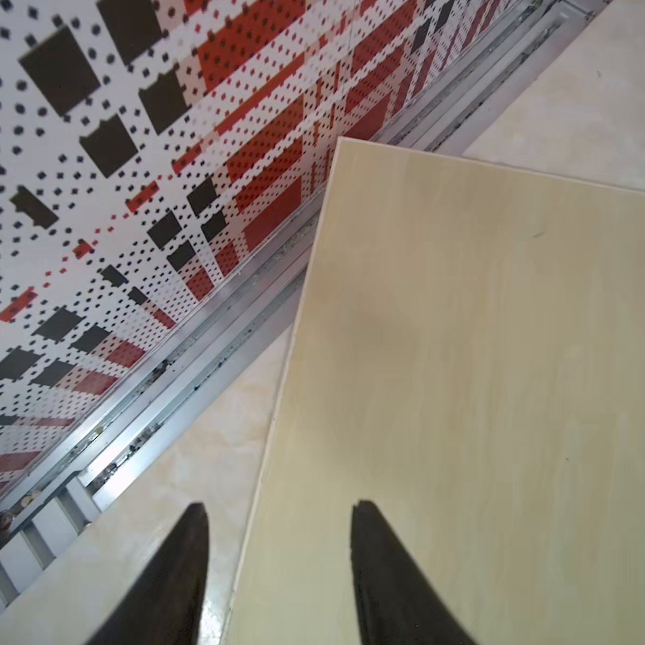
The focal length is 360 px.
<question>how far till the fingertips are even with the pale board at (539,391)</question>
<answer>132 mm</answer>
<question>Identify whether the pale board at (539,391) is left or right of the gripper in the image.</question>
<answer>right</answer>
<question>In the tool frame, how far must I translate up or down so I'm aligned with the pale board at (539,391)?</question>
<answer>down: 60 mm</answer>
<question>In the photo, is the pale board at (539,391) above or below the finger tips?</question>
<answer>above</answer>
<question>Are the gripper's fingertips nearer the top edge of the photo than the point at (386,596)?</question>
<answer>yes</answer>
